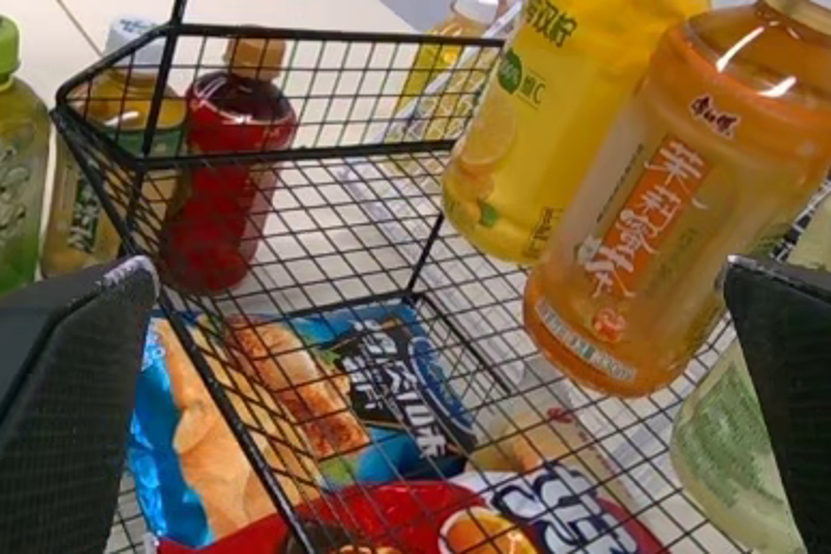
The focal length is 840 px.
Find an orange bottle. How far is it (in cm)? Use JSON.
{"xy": [735, 125], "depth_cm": 21.9}
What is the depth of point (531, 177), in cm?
29.8
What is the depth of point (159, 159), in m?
0.299
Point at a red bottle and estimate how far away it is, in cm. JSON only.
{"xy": [239, 110], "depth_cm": 41.7}
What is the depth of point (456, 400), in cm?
38.2
